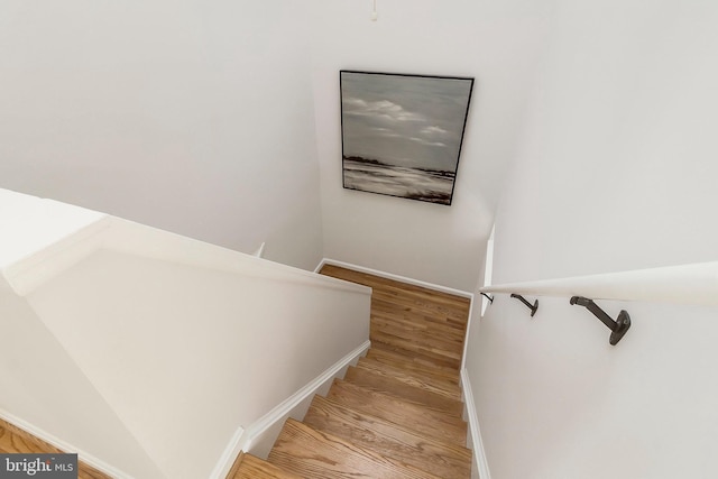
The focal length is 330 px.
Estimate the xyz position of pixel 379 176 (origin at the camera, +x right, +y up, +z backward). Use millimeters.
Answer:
(199, 601, -3168)

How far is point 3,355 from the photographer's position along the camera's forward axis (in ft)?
2.20

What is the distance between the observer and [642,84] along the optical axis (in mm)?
729

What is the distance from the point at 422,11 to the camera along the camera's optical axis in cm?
232

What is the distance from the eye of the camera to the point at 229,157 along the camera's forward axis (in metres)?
2.04

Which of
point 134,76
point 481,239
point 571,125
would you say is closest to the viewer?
point 571,125

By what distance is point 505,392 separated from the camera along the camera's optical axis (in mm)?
1332

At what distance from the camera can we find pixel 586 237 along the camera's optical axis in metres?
0.85

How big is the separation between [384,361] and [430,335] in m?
0.65

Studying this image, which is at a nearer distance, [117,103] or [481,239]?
[117,103]

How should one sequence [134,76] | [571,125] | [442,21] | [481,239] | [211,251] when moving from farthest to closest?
[481,239], [442,21], [134,76], [571,125], [211,251]

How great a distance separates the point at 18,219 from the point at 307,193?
282cm

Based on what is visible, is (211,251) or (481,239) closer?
(211,251)

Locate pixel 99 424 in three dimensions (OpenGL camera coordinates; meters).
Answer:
(-0.55, -0.39, -0.70)

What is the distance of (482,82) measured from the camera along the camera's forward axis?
244cm

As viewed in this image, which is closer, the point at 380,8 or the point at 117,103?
the point at 117,103

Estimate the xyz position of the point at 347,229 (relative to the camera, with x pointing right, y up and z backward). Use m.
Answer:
(-0.13, 0.11, -3.76)

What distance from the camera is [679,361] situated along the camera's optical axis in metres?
0.44

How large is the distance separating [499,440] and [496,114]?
2198 mm

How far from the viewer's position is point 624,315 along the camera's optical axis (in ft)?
1.85

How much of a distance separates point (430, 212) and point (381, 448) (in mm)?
2159

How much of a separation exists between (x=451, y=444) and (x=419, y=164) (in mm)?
2132

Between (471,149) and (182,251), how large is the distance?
8.47 feet
